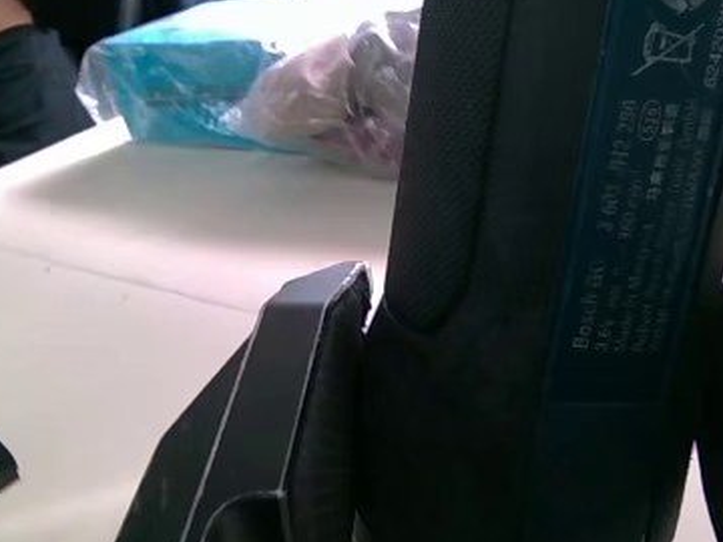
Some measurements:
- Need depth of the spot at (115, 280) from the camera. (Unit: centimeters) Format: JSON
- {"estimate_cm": 48.0}
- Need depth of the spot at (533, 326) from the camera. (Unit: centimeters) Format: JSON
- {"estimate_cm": 7.0}
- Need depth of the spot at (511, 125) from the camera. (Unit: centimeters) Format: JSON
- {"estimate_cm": 6.6}
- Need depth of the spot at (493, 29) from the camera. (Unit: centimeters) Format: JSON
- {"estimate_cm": 6.6}
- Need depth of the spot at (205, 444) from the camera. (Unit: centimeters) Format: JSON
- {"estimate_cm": 6.5}
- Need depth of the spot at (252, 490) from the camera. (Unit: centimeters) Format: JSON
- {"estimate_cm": 6.1}
